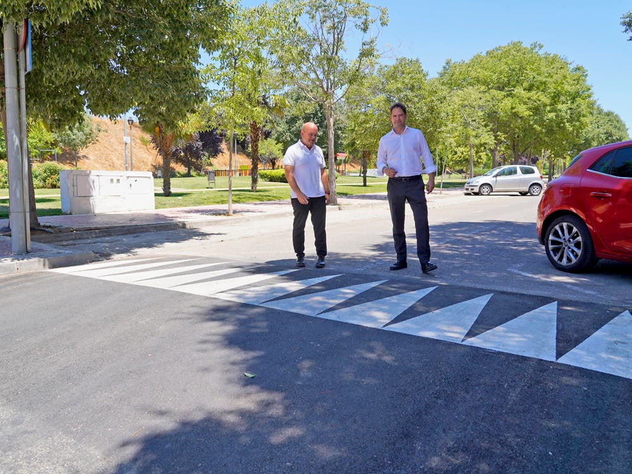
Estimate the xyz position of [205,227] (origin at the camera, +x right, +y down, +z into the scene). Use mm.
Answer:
(-2986, -264, 13656)

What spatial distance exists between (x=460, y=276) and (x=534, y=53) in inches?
1819

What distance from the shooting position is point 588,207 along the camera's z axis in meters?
6.08

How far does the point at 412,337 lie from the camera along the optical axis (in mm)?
3979

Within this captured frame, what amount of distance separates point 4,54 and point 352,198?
18.4m

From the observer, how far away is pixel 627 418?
2.73 meters

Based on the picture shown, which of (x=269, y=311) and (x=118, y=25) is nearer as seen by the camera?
(x=269, y=311)

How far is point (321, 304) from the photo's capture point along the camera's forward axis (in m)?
4.96

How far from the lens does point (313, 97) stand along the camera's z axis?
1989cm

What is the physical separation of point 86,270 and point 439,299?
5.01 meters

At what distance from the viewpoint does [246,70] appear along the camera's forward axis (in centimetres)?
1470

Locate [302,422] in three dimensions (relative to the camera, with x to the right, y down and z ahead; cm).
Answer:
(-7, 99, 272)

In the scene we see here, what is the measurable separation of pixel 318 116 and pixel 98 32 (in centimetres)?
5317

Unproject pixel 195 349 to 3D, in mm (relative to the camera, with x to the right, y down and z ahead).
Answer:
(-911, 849, 3840)

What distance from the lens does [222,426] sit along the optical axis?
8.82 feet

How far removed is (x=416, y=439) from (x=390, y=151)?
446 cm

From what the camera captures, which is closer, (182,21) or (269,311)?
(269,311)

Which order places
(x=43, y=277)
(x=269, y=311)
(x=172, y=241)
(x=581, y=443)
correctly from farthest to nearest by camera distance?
(x=172, y=241) → (x=43, y=277) → (x=269, y=311) → (x=581, y=443)

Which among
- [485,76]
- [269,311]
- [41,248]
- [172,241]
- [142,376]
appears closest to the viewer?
[142,376]

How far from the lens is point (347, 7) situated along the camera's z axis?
18281mm

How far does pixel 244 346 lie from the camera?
3.87 m

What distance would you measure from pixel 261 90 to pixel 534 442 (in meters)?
14.9

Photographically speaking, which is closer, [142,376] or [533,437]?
[533,437]
